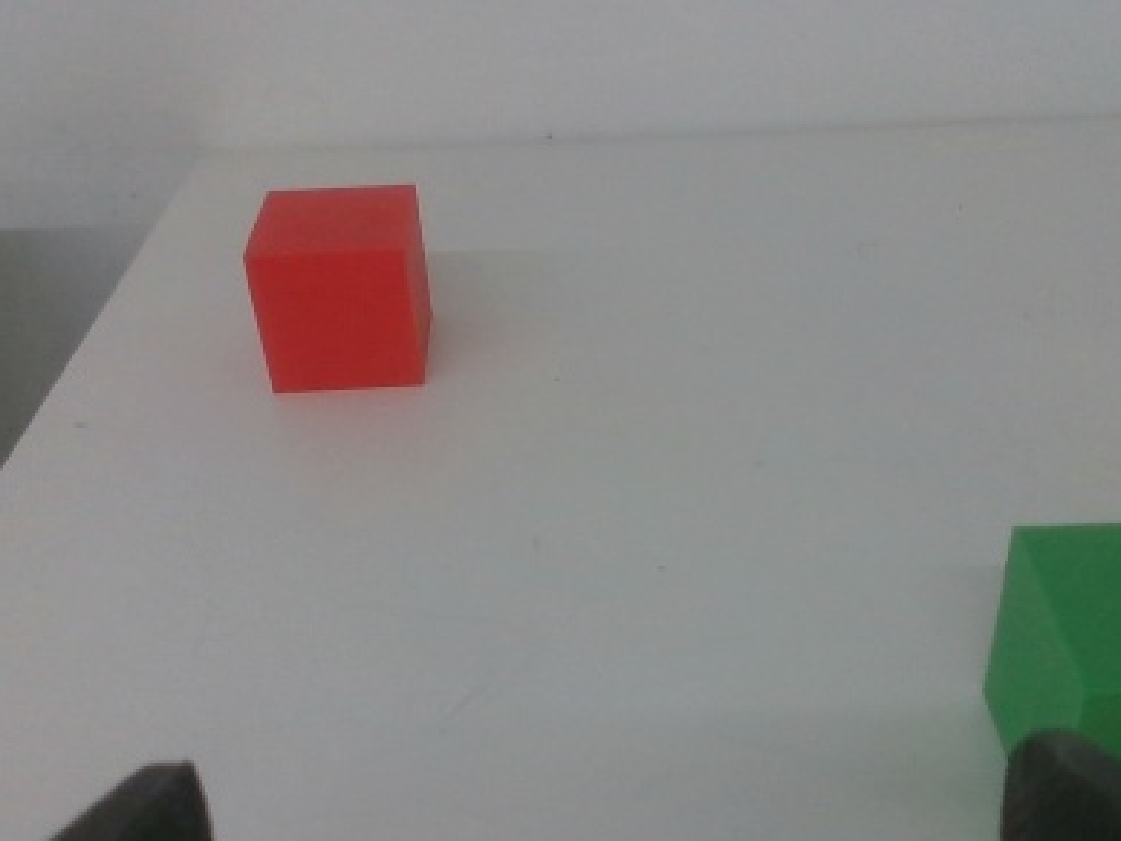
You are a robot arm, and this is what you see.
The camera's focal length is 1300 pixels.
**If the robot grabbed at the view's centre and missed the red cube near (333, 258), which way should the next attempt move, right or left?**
left

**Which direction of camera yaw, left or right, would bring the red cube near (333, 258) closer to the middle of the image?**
left

